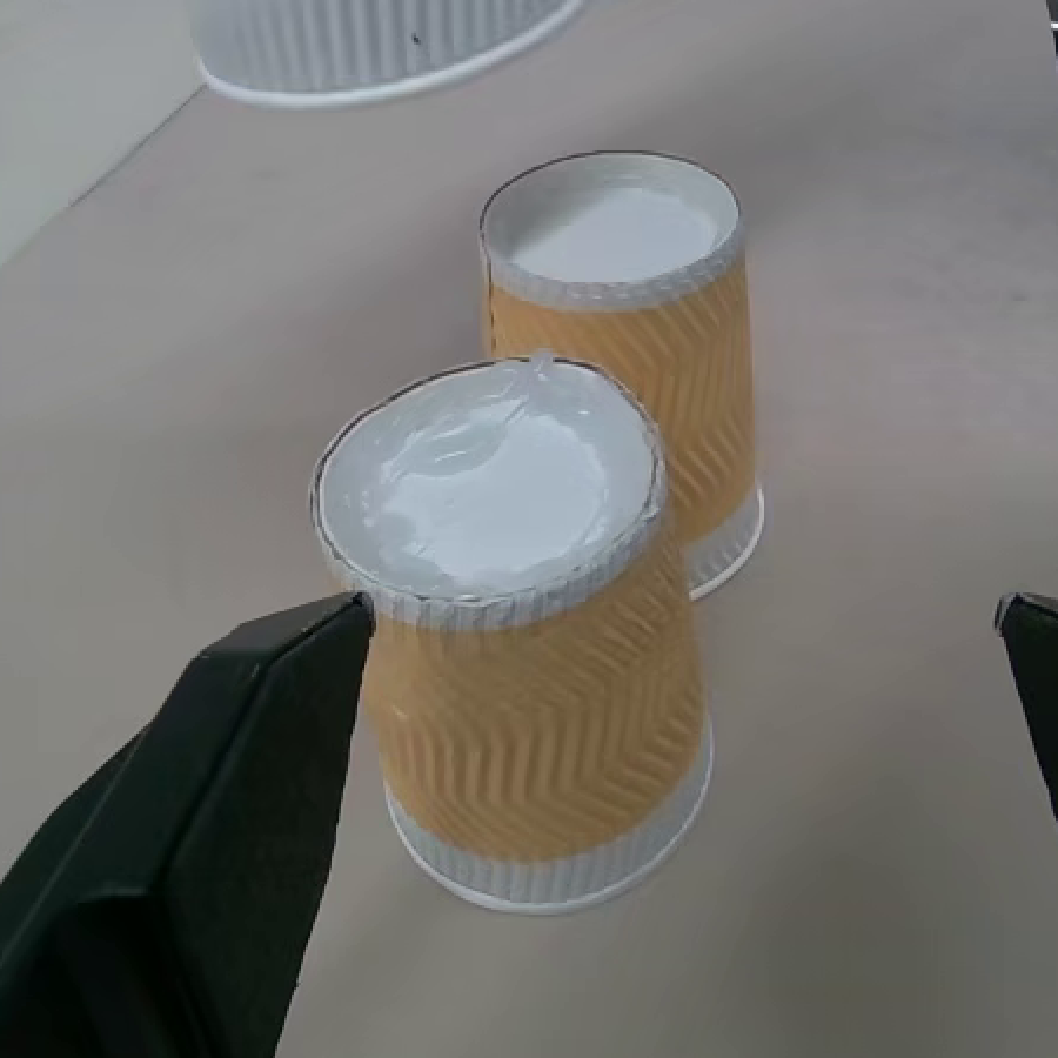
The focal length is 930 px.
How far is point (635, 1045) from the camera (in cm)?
15.7
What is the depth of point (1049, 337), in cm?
27.9
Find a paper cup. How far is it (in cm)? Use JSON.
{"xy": [492, 504], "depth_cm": 13.2}
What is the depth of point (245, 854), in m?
0.07
